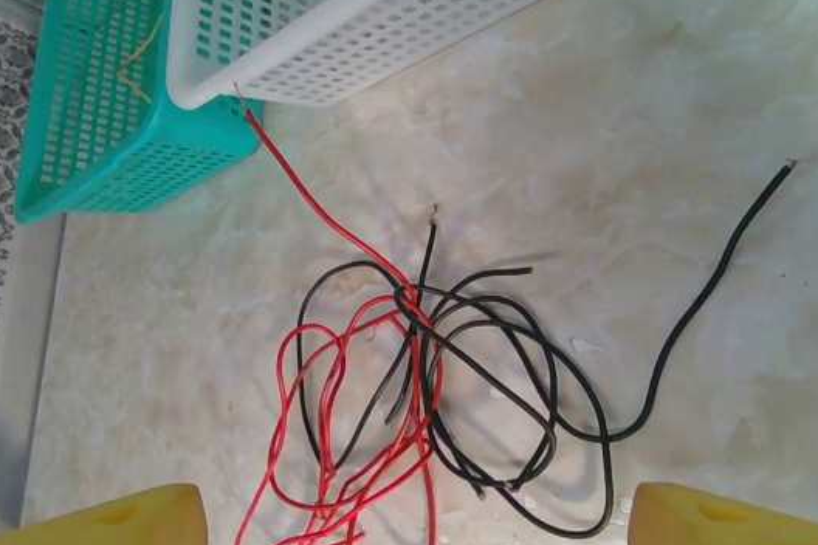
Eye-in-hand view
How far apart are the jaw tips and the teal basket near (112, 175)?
43.4 cm.
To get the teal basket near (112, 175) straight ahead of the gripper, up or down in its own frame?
Down.
